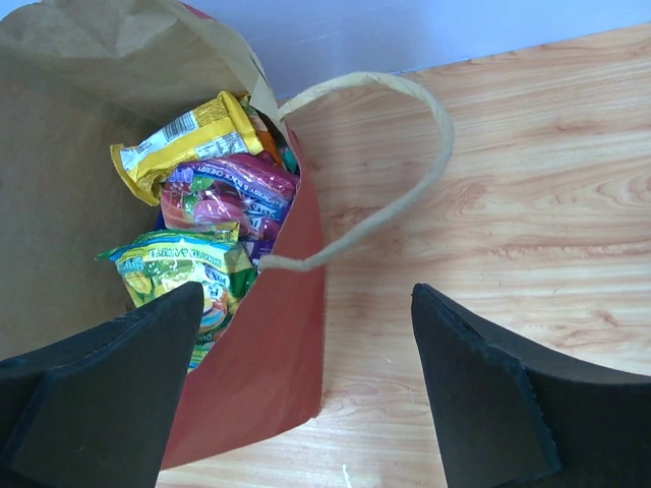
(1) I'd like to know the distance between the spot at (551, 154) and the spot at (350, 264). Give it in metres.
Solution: 0.217 metres.
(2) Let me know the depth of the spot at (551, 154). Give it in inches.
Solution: 14.4 inches.
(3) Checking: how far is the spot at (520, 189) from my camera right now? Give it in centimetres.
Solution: 36.9 centimetres.
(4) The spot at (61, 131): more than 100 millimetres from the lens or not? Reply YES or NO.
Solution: YES.
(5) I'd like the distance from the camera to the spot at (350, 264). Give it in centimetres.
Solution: 41.0 centimetres.
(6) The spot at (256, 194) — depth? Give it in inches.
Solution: 13.0 inches.
